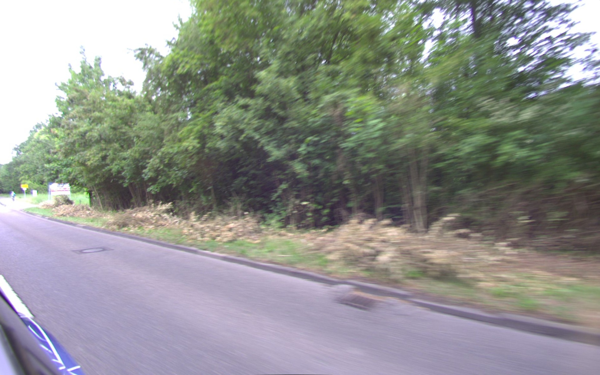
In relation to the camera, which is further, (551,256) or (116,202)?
(116,202)

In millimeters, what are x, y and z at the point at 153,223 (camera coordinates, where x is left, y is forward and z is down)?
(4971, 10965, 1279)

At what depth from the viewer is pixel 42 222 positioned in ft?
55.1

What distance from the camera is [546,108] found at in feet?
20.1

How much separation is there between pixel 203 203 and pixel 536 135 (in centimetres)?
1033

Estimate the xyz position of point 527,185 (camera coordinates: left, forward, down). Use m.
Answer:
(-4.61, 6.18, -0.02)

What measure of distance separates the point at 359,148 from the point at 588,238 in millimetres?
4720

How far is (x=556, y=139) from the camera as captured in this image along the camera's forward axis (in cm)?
619

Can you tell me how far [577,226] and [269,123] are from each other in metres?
7.88

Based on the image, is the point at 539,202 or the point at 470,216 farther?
the point at 470,216

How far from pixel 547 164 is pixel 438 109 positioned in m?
2.52

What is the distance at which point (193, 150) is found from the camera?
10.3 m

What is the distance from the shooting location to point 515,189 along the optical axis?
6.51 m

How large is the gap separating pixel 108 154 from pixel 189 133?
8.80 metres

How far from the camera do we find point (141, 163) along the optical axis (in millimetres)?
15413

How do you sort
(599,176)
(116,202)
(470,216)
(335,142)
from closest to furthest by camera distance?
(599,176) → (470,216) → (335,142) → (116,202)

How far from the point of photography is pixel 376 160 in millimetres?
8008

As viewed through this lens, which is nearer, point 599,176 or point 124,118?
point 599,176

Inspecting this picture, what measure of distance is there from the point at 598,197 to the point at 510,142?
1.68m

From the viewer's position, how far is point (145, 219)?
1137cm

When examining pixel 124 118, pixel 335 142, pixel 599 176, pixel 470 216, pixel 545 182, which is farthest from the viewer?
pixel 124 118

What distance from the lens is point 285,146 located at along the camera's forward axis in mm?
9152

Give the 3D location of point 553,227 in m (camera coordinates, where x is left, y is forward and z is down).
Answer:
(-5.00, 6.04, 0.78)
